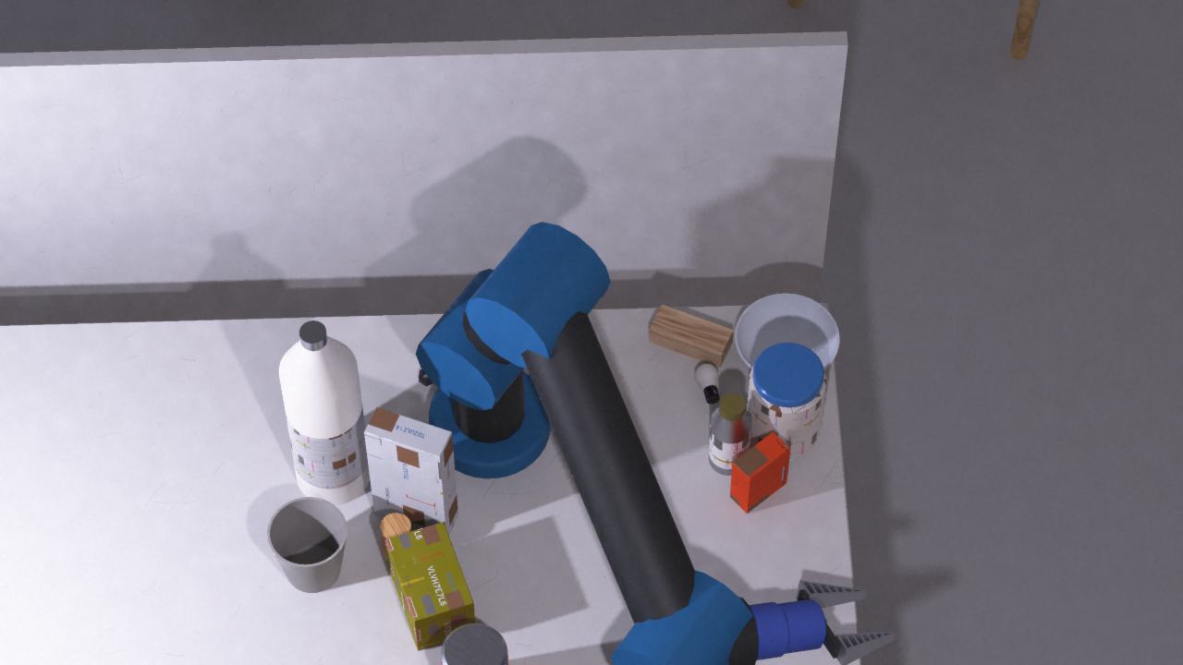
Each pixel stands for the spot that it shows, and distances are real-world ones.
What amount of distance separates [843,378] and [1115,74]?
75.1cm

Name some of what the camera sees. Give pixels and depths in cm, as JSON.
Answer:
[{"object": "bottle", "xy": [324, 416], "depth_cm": 339.9}, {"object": "cup", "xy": [309, 542], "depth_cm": 353.2}]

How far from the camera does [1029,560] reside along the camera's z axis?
4.486 m

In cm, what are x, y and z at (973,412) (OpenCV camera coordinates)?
(58.2, 12.2, 462.3)

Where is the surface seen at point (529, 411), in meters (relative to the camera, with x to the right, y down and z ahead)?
(-0.074, 0.094, 3.599)

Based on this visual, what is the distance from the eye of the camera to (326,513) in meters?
3.484

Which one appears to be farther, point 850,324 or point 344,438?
point 850,324

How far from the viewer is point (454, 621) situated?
3.437 m

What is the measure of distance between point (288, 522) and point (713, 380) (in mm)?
540

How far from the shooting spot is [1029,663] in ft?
14.419

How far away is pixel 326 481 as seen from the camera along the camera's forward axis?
11.555 feet

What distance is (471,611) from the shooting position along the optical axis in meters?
3.433

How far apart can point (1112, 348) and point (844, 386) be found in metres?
0.422

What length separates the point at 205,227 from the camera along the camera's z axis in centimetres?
378.5

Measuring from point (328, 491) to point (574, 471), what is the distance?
390 millimetres

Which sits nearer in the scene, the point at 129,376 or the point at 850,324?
the point at 129,376

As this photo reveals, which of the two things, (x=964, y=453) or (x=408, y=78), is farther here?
(x=964, y=453)

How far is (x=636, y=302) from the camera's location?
396.0 centimetres
